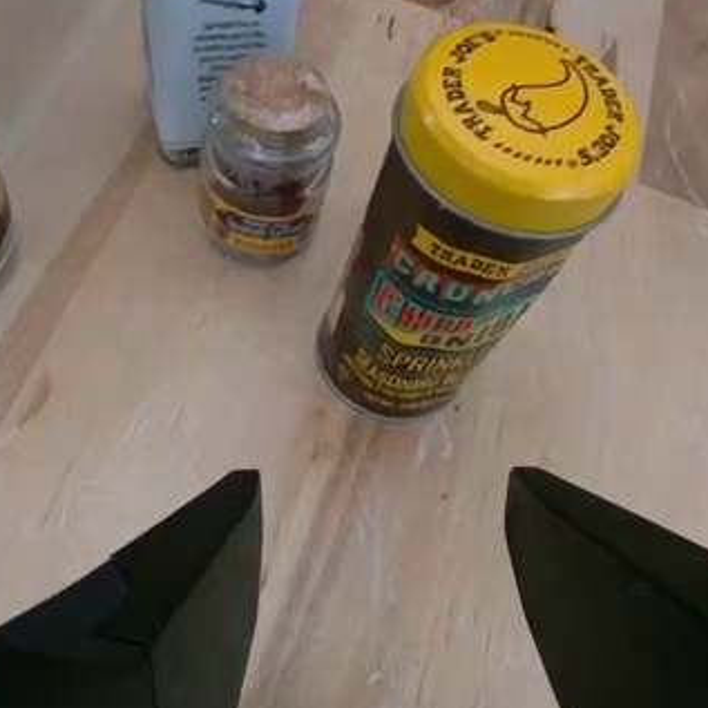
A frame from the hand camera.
> Which way could the small jar seen at (x=266, y=155) slide in the image and risk hitting the yellow-lidded jar seen at (x=510, y=161), right or left? Return JSON.
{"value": "right"}
> Which direction should the yellow-lidded jar seen at (x=510, y=161) be pushed, away from the camera or toward the camera, so it ends up the same distance from the lens as the small jar seen at (x=266, y=155)? Return JSON.
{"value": "away from the camera"}
> Would a depth camera at this viewpoint give the small jar seen at (x=266, y=155) a greater depth reading than the yellow-lidded jar seen at (x=510, y=161)? Return JSON.
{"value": "yes"}
> If the yellow-lidded jar seen at (x=510, y=161) were slid sideways to the farther side edge of the photo, which edge would it reach, right or left? Return JSON.
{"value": "left"}
